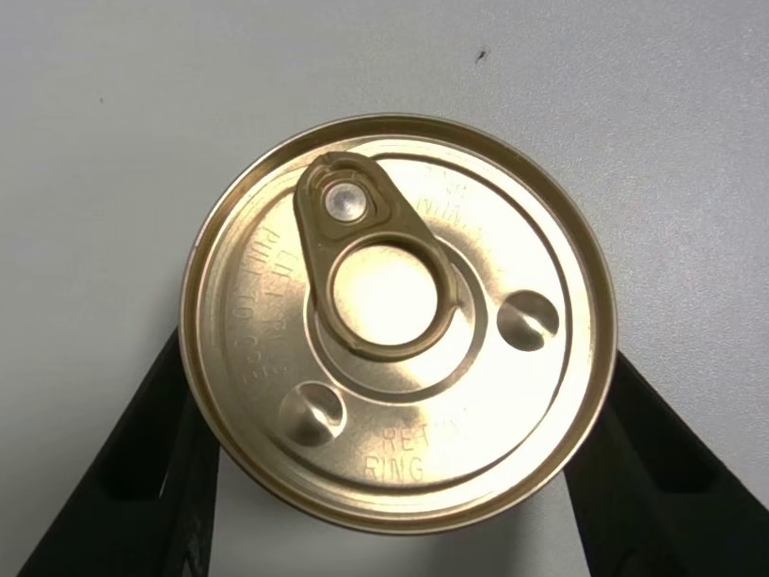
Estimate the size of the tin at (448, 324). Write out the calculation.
Real span ≈ 6.8 cm
Endpoints: (180, 324), (616, 324)
Span in pixels = 616 - 180 = 436 px
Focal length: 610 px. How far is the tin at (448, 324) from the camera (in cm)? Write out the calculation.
Depth = focal length × real span / span in pixels = 610 × 6.8 / 436 = 9.5 cm
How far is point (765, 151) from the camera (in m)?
0.13
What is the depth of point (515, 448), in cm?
9.0
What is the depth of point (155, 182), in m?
0.14
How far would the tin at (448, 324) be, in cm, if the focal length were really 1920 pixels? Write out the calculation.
Depth = focal length × real span / span in pixels = 1920 × 6.8 / 436 = 29.9 cm
